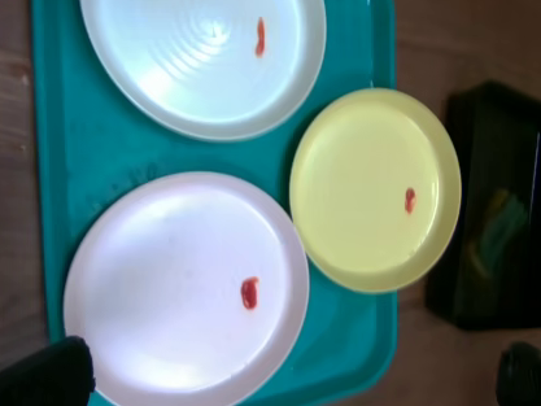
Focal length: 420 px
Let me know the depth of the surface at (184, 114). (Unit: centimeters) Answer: 32.1 centimeters
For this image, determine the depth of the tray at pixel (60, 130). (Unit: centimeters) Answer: 29.2 centimeters
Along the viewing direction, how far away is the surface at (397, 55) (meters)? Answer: 0.430 meters
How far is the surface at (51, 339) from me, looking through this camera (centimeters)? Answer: 28.4 centimeters
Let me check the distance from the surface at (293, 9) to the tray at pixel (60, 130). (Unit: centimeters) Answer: 20.2 centimeters
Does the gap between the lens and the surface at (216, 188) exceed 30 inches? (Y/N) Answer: N
